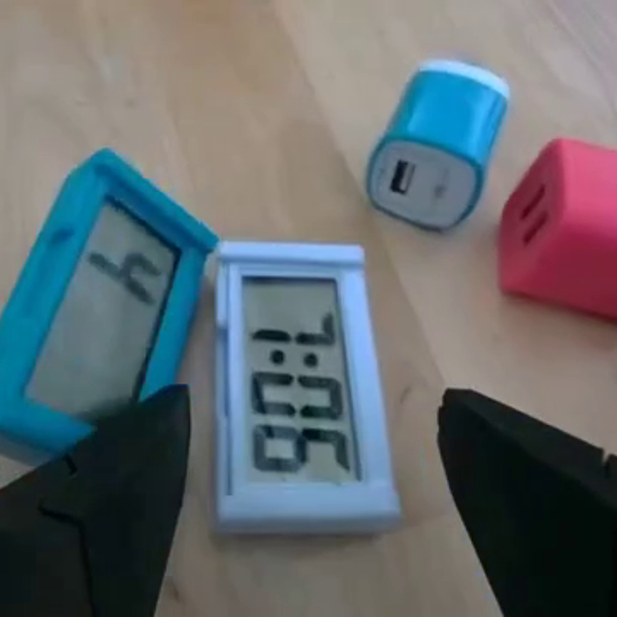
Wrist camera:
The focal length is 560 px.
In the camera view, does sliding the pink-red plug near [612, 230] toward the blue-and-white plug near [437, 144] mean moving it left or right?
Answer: left
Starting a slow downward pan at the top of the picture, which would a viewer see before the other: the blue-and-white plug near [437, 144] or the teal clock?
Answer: the blue-and-white plug
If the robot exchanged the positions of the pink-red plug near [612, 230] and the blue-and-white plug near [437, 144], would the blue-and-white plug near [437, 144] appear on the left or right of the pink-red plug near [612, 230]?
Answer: right
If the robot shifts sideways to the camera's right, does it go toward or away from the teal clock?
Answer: away from
